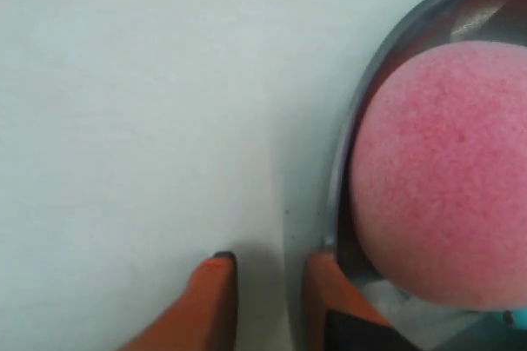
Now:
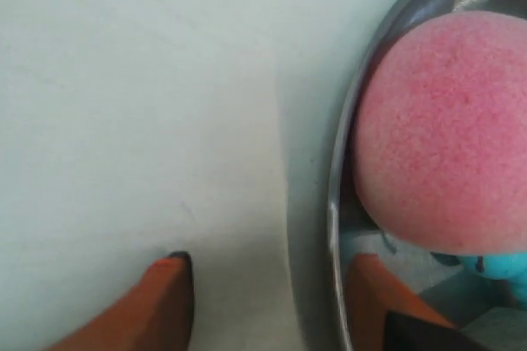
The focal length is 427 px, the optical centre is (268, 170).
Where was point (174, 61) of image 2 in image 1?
[115, 83]
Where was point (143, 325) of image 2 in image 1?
on the gripper
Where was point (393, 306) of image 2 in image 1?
on the gripper
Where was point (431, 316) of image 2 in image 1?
on the gripper
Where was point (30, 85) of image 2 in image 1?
out of view
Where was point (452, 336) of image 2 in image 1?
on the gripper
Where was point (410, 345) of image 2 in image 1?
on the gripper
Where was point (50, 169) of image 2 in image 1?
out of view
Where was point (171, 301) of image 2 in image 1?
on the gripper
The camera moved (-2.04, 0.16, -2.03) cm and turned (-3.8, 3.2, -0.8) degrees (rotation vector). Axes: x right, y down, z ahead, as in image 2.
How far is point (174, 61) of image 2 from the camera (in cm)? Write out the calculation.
Match in image 1: (115, 83)
Lens distortion: small
With the camera's turn undone = (115, 83) rotated by (3.8, -3.2, 0.8) degrees = (86, 48)
Parallax in x = 86 − 174 = -88 px
Pixels from centre = 86 − 268 = -182 px
Depth = (focal length × move right − pixels from centre × move ahead) ÷ parallax = (427 × (-2.04) − (-182) × (-2.03)) ÷ (-88) = (-871.08 − 369.46) ÷ (-88) = -1240.54 ÷ (-88) = 14.1 cm
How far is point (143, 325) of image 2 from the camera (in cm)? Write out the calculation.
Match in image 1: it moves with the camera, so can't triangulate
Depth by eye ≈ 8.0 cm
